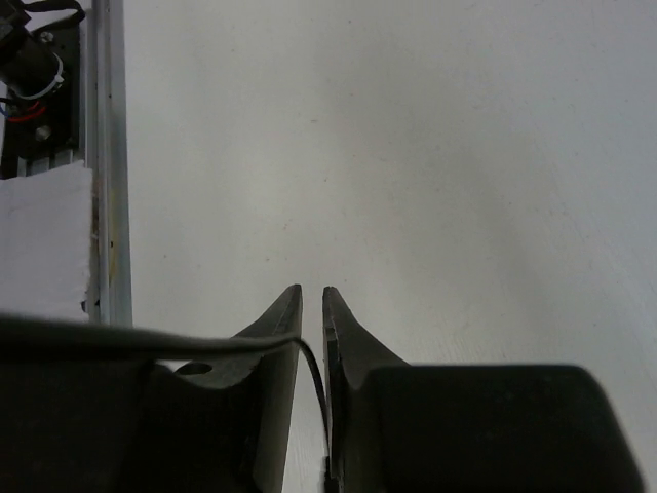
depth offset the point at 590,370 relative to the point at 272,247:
-8 cm
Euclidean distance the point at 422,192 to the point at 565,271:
13 cm
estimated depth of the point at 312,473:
29 cm
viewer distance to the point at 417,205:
34 cm
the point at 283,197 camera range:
37 cm
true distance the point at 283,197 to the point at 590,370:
28 cm
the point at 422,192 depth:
34 cm
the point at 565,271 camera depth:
30 cm
